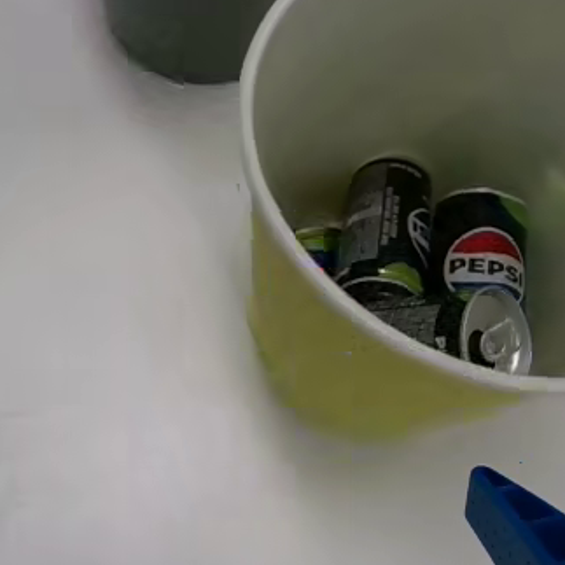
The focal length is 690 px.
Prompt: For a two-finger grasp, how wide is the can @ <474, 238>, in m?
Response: Around 0.049 metres, I'd say.

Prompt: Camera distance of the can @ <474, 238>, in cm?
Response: 37.4 centimetres.

